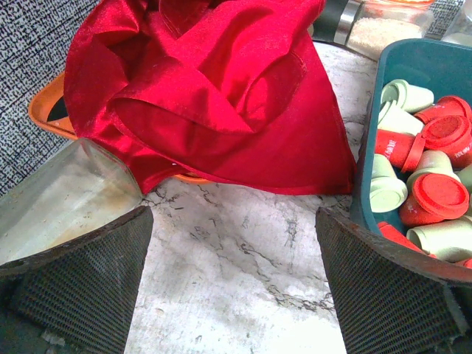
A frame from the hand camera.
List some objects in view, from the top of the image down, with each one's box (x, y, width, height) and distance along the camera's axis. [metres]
red cloth: [64, 0, 291, 195], 0.256 m
glass jar: [312, 0, 122, 60], 0.338 m
clear glass container: [346, 1, 88, 59], 0.338 m
teal plastic bin: [350, 39, 122, 196], 0.280 m
orange tray: [28, 72, 183, 112], 0.286 m
red coffee capsule: [414, 96, 58, 28], 0.266 m
red coffee capsule: [421, 116, 51, 52], 0.233 m
red coffee capsule: [375, 129, 51, 44], 0.239 m
clear glass container: [0, 139, 142, 127], 0.238 m
red coffee capsule: [399, 173, 70, 55], 0.198 m

